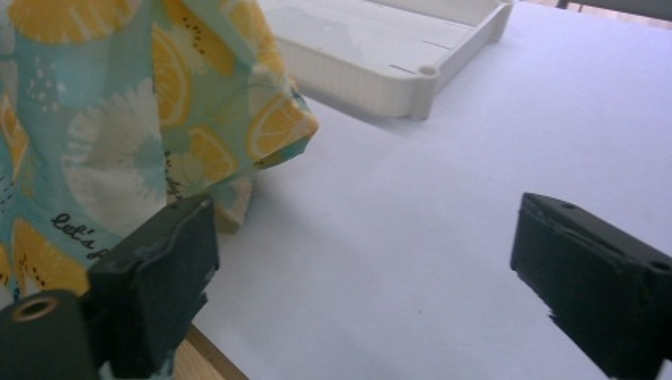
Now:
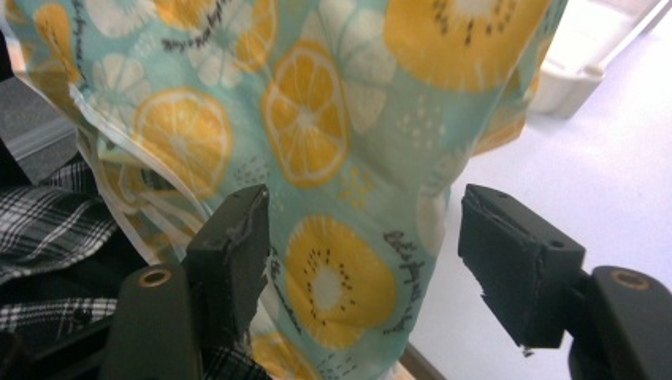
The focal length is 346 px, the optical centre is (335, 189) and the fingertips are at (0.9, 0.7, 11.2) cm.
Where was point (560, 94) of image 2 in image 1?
[406, 95]
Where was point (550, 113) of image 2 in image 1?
[407, 116]
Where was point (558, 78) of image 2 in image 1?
[396, 79]
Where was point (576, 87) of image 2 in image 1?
[417, 87]
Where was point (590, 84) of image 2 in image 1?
[429, 83]
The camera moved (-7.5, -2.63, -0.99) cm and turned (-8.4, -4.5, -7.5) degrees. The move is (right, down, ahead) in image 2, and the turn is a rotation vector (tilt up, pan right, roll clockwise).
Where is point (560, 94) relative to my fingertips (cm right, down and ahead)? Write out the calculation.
Same point in image 1: (406, 95)
Lens distortion: small
With the camera's turn undone = (406, 95) rotated by (8.4, 4.5, 7.5) degrees = (455, 48)
Disparity in x = 455 - 560 = -105 px
Pixels from centre = 455 - 335 = 120 px
Depth = (focal length * move right - pixels from centre * move ahead) / disparity = (346 * (-7.5) - 120 * (-0.99)) / (-105) = (-2595 - (-118.8)) / (-105) = -2476.2 / (-105) = 23.6 cm
Right of the camera ≈ 15.5 cm
Down from the camera ≈ -6.6 cm
From the fingertips = (right, down, depth) - fingertips = (15.5, -6.6, 23.6) - (0.9, 0.7, 11.2) = (14.6, -7.3, 12.4) cm
If I closed now, would that point be between the fingertips? no
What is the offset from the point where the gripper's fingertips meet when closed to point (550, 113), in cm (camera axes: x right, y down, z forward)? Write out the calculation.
Same point in image 1: (407, 116)
Lens distortion: small
With the camera's turn undone = (407, 116) rotated by (8.4, 4.5, 7.5) degrees = (453, 72)
Disparity in x = 453 - 550 = -97 px
Pixels from centre = 453 - 335 = 118 px
Depth = (focal length * move right - pixels from centre * move ahead) / disparity = (346 * (-7.5) - 118 * (-0.99)) / (-97) = (-2595 - (-116.82)) / (-97) = -2478.18 / (-97) = 25.5 cm
Right of the camera ≈ 16.0 cm
Down from the camera ≈ -5.7 cm
From the fingertips = (right, down, depth) - fingertips = (16.0, -5.7, 25.5) - (0.9, 0.7, 11.2) = (15.1, -6.4, 14.3) cm
If I closed now, would that point be between the fingertips? no
